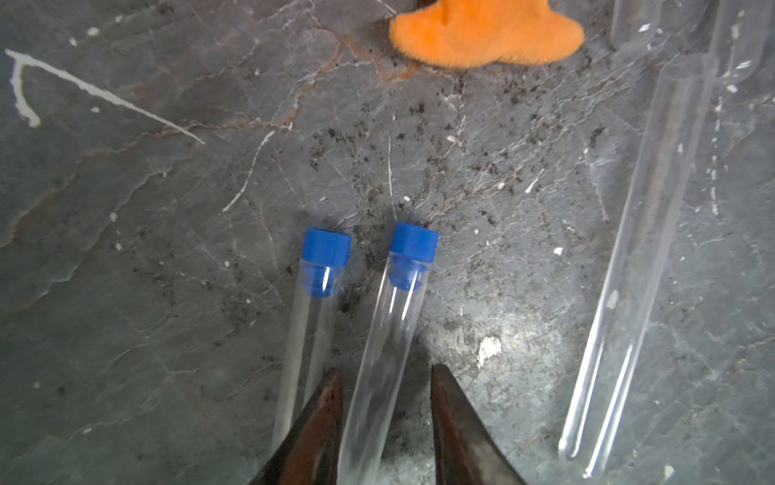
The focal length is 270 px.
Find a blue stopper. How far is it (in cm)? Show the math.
Location: (415, 241)
Edge pixels: (392, 238), (436, 247)
Size in pixels = √((436 - 392)² + (247 - 238)²) = 45 px
Real size ≈ 1.6 cm
Depth = focal length × real size / size in pixels = 270 × 1.6 / 45 = 9.6 cm
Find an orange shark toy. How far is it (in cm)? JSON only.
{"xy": [458, 32], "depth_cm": 8.5}
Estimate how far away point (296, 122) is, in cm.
10.0
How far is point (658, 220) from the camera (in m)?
0.11
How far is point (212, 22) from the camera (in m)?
0.10
